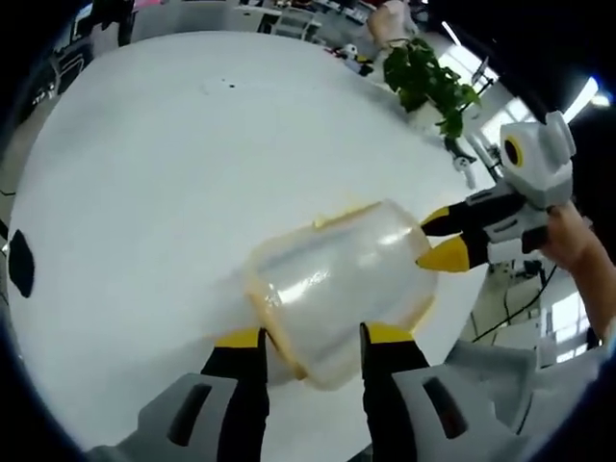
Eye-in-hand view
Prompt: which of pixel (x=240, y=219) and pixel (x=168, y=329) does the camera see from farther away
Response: pixel (x=240, y=219)

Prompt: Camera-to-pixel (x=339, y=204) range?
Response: ~26.3 cm

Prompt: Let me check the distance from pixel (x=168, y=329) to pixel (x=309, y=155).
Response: ~27.5 cm

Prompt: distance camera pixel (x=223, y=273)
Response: ~17.1 cm

